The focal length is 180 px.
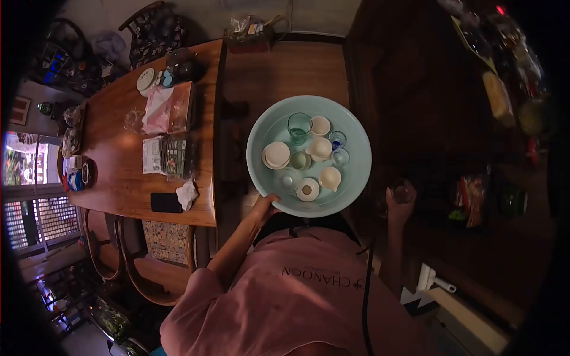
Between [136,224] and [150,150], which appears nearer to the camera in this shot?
[150,150]

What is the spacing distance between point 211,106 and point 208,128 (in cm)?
9.1

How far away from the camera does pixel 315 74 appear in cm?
172.1

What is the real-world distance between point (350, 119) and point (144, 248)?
1332 mm

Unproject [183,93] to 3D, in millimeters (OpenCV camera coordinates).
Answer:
(-354, -294, 527)

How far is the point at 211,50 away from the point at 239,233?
73.6 centimetres

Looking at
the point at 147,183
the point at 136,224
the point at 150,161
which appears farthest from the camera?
the point at 136,224

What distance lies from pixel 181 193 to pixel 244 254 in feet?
1.116

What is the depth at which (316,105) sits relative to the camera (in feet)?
1.906

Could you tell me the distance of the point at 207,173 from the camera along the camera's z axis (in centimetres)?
62.1

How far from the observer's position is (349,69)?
1248mm

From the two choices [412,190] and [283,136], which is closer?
[412,190]

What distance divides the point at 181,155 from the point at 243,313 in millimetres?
533

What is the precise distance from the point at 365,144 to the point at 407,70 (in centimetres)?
93.3

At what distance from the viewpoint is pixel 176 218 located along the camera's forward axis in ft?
2.026

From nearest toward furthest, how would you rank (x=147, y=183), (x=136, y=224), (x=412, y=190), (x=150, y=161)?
(x=412, y=190)
(x=150, y=161)
(x=147, y=183)
(x=136, y=224)

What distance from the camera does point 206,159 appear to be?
618 mm

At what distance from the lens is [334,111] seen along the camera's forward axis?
1.878ft

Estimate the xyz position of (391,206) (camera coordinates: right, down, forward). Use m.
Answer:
(0.289, 0.080, 0.422)

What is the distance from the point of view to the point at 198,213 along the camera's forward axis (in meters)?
0.620

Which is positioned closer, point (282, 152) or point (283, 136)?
point (282, 152)

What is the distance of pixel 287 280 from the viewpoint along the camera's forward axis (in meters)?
0.235

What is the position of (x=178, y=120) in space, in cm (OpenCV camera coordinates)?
(-36.4, -19.4, 53.8)
